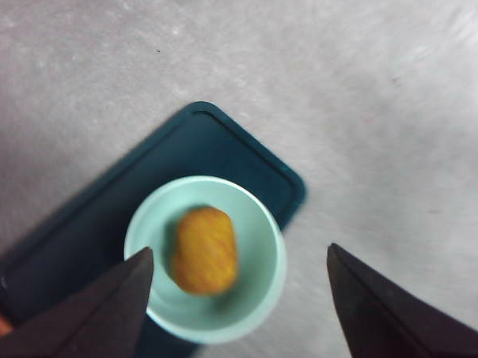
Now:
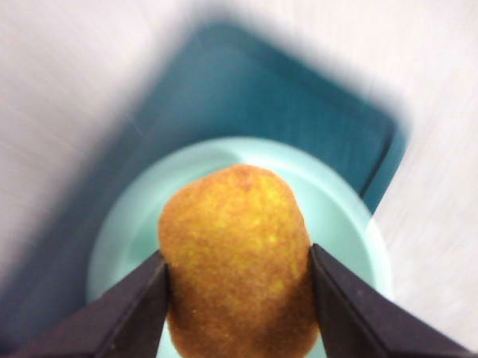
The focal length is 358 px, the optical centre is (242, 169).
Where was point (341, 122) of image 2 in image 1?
[271, 175]
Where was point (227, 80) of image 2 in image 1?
[206, 137]
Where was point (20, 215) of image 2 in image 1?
[54, 198]
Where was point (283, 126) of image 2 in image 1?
[237, 171]
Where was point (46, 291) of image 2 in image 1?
[65, 249]
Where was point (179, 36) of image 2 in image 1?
[179, 106]
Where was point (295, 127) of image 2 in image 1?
[244, 173]
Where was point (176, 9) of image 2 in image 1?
[181, 90]
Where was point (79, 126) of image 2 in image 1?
[105, 148]
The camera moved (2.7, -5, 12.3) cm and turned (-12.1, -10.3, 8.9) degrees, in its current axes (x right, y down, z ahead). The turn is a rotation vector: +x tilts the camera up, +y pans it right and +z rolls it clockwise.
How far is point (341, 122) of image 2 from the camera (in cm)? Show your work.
Match in image 1: (271, 175)
Lens distortion: small
With the camera's turn undone = (271, 175) rotated by (12.1, 10.3, -8.9) degrees = (333, 88)
Shift in y = 88 - 122 = -34 px
Pixels from centre = 88 - 169 = -81 px
Depth = (focal length * move down - pixels from centre * move ahead) / shift = (358 * (-5) - (-81) * 12.3) / (-34) = (-1790 - (-996.3)) / (-34) = -793.7 / (-34) = 23.3 cm
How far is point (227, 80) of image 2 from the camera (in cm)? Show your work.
Match in image 1: (206, 137)
Lens distortion: small
With the camera's turn undone = (206, 137) rotated by (12.1, 10.3, -8.9) degrees = (260, 60)
Shift in x = 260 - 227 = 33 px
Pixels from centre = 260 - 242 = 18 px
Depth = (focal length * move right - pixels from centre * move ahead) / shift = (358 * 2.7 - 18 * 12.3) / 33 = (966.6 - 221.4) / 33 = 745.2 / 33 = 22.6 cm
